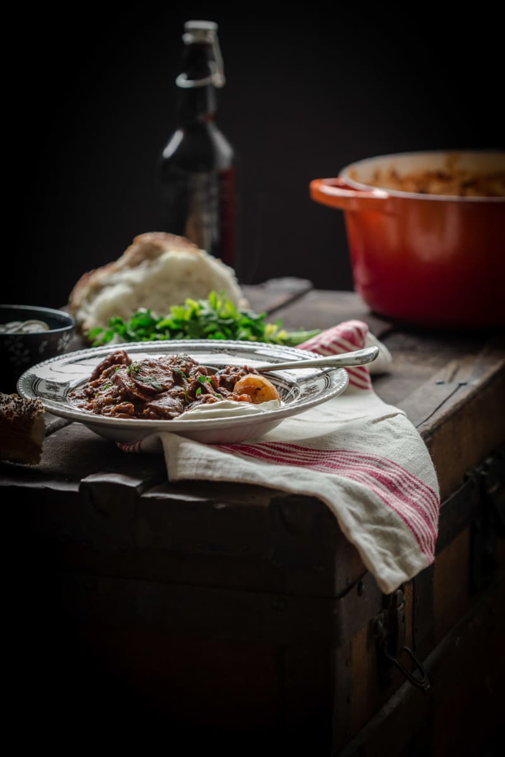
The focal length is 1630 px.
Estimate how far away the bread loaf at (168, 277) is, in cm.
166.4
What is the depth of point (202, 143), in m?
1.78
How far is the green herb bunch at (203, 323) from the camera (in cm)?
154.9
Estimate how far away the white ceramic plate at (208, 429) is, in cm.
131.9
